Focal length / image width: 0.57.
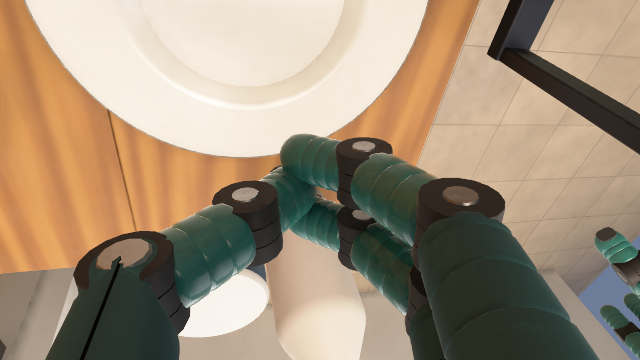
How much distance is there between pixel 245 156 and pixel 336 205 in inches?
7.90

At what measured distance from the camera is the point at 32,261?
0.350 meters

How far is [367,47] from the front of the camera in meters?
0.275

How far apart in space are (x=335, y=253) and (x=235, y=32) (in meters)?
0.183

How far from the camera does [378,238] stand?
10.4 centimetres

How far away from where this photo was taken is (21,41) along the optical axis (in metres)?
0.234

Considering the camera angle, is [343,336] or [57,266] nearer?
[343,336]

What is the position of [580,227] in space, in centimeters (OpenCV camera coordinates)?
(168.4, 30.7, 238.5)

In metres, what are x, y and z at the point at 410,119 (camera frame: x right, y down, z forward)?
(0.085, -0.057, 0.347)

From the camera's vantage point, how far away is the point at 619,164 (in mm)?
2039

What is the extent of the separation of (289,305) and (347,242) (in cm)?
17.2

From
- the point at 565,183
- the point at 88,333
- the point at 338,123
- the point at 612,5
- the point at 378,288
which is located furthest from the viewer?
the point at 565,183

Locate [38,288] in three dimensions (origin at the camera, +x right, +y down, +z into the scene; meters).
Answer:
(-0.822, 0.317, 1.077)

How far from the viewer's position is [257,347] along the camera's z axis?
74.96 inches

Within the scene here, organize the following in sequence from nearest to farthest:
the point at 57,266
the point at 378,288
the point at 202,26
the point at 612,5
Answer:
the point at 378,288
the point at 202,26
the point at 57,266
the point at 612,5

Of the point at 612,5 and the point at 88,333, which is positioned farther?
the point at 612,5

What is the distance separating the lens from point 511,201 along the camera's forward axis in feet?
6.633

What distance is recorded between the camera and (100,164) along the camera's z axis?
302mm

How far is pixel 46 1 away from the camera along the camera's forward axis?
0.210 m

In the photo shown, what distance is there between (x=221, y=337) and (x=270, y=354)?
0.888 feet

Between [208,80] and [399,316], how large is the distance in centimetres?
216.2

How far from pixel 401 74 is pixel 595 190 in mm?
2397

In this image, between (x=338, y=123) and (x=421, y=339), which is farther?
(x=338, y=123)
